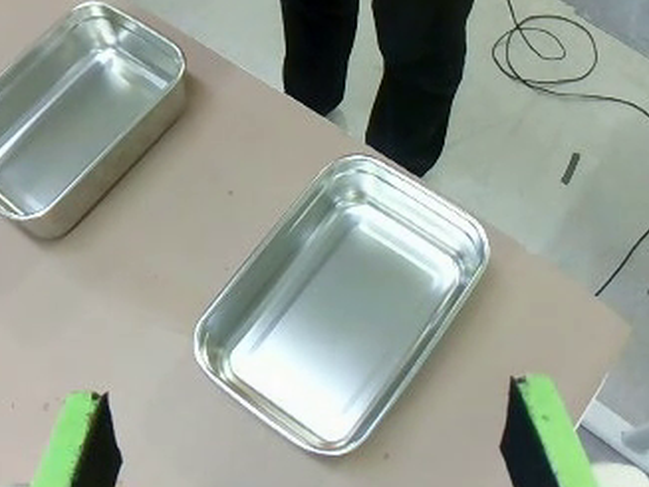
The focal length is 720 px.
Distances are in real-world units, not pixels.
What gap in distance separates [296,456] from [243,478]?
3.8 cm

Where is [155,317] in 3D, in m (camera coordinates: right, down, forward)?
(-0.120, 0.053, 0.501)

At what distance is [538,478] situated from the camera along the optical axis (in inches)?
4.84

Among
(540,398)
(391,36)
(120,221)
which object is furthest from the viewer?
(391,36)

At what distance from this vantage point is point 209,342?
45.5 cm

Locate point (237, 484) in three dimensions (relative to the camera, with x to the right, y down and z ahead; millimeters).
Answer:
(-56, 159, 455)

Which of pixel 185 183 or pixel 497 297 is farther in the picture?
pixel 185 183

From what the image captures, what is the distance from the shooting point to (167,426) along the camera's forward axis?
1.542 ft

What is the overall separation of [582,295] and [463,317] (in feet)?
0.303

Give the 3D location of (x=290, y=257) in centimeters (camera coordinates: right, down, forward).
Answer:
(-2.3, 1.0, 50.2)

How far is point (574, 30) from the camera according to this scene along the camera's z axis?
1719 mm

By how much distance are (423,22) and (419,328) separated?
2.108ft

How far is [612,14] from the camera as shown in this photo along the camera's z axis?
174.6 cm

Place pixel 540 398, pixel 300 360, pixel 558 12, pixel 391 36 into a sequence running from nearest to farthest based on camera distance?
pixel 540 398 < pixel 300 360 < pixel 391 36 < pixel 558 12

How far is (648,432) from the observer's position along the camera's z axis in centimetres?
112.5

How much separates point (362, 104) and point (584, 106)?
0.540 m

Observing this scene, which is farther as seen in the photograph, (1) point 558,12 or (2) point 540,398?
(1) point 558,12

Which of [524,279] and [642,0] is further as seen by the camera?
[642,0]

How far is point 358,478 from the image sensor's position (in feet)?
1.500

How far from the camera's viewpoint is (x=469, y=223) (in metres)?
0.469

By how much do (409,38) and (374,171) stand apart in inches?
24.53

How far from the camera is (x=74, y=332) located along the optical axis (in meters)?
0.496

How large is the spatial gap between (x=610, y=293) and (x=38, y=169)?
123.9 centimetres
